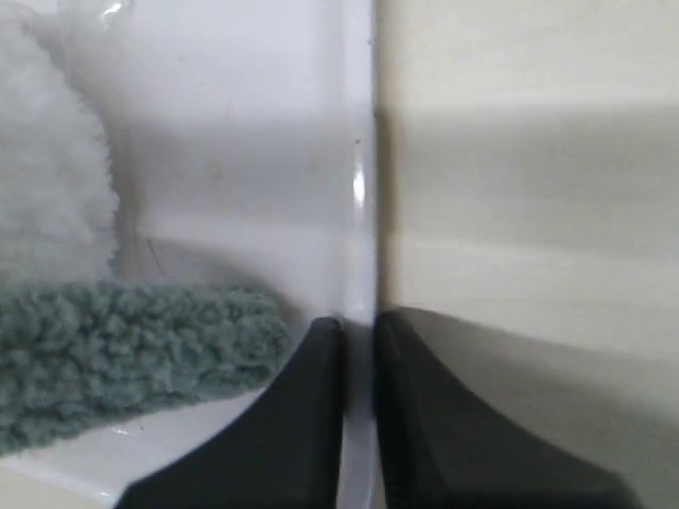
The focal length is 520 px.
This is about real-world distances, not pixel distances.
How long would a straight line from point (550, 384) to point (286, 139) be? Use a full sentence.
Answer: The actual distance between point (550, 384) and point (286, 139) is close to 8.2 centimetres.
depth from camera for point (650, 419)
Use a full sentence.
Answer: Seen from the camera, point (650, 419) lies at a depth of 10.4 centimetres.
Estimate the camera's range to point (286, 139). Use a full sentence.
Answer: The z-distance from the camera to point (286, 139) is 13.0 centimetres.
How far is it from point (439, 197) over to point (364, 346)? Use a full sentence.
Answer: The vector from point (439, 197) to point (364, 346) has a length of 3.9 centimetres.
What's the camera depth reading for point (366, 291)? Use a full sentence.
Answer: From the viewpoint of this photo, point (366, 291) is 12.5 centimetres away.
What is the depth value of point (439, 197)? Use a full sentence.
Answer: From the viewpoint of this photo, point (439, 197) is 12.0 centimetres away.
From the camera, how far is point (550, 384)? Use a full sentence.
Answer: Point (550, 384) appears at a camera distance of 11.2 centimetres.
